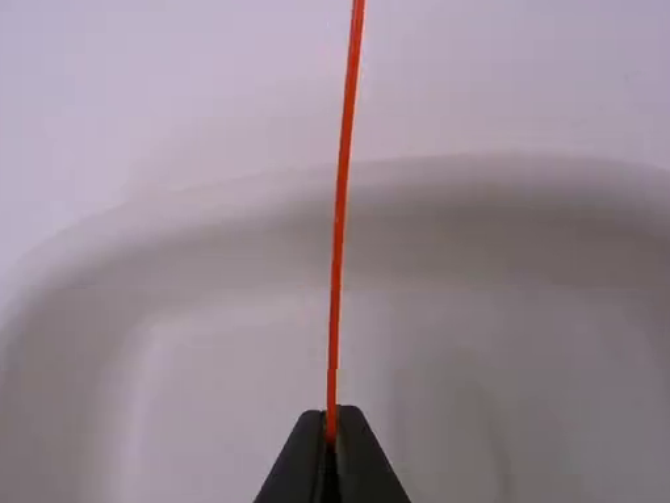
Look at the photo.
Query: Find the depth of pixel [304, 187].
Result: about 4.9 inches
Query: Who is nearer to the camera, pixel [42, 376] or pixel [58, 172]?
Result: pixel [42, 376]
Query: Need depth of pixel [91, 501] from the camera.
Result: about 6.0 inches
